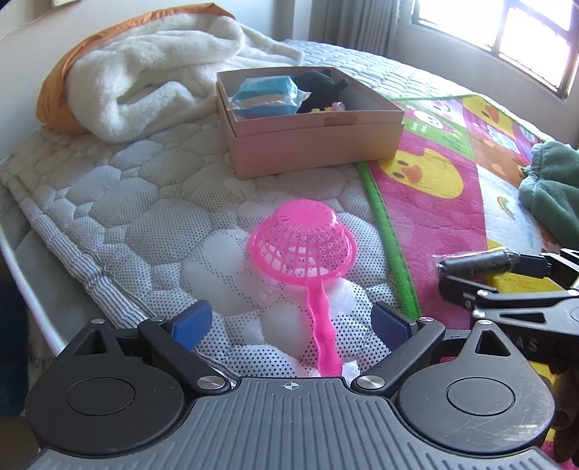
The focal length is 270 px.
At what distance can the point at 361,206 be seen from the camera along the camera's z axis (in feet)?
0.84

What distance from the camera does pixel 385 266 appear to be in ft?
0.69

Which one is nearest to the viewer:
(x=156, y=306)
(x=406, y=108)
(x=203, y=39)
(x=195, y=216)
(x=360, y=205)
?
(x=156, y=306)

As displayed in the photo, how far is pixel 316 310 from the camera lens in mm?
171

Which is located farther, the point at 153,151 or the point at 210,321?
the point at 153,151

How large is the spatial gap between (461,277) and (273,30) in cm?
152.5

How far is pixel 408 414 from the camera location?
4.6 cm

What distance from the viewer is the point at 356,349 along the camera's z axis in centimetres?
16.1

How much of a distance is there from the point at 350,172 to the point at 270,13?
1.34 meters

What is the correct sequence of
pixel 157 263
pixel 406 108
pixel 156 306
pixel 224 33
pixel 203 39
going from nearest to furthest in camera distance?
pixel 156 306 < pixel 157 263 < pixel 203 39 < pixel 224 33 < pixel 406 108

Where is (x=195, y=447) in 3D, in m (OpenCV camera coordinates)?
(-0.018, 0.040, 0.038)

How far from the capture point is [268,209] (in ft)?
0.80

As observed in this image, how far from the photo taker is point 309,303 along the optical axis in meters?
0.18

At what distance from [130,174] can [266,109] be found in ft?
0.56

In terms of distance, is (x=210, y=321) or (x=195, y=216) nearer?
(x=210, y=321)

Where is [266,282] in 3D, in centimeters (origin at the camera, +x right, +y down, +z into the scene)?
(-1.7, 3.1, 19.1)

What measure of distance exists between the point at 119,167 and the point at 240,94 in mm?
171

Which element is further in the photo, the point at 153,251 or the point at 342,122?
the point at 342,122

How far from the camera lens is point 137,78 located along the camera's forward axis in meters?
0.30

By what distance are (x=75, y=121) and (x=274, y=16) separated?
4.298 ft

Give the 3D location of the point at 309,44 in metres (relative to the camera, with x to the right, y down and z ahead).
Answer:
(0.091, -0.925, 1.042)

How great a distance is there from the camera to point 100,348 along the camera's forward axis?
0.249ft

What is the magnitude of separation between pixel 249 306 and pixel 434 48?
2.18 metres
